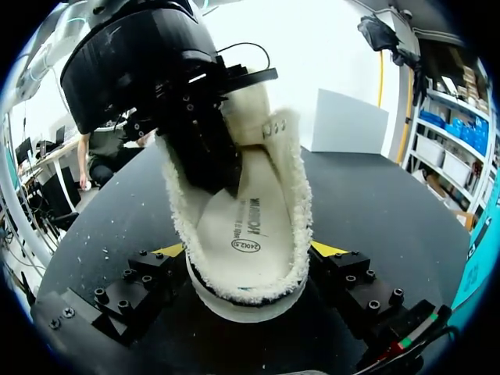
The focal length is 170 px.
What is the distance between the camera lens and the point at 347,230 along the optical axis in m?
0.143

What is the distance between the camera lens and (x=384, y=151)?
1547mm

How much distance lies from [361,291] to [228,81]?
13.8 centimetres

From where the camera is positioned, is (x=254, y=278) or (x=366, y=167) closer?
(x=254, y=278)

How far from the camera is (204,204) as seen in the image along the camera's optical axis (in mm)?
131

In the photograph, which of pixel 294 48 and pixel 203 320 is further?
pixel 294 48

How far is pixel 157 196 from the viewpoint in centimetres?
18.2

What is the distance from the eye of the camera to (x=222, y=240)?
10.0 centimetres

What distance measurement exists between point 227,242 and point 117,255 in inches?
4.22

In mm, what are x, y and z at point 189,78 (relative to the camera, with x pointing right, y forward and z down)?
(-39, 84, -68)

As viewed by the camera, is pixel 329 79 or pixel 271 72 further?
pixel 329 79

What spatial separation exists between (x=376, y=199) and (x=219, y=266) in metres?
0.232

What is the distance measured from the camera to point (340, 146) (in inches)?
13.95

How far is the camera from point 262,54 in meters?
1.063

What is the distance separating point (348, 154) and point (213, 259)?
0.388 metres

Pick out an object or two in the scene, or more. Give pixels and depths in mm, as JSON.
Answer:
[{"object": "insole", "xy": [250, 230], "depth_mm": 109}]

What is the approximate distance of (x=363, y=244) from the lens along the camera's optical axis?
12.5cm

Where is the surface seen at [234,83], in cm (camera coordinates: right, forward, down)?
(-1.1, 9.4, -6.8)
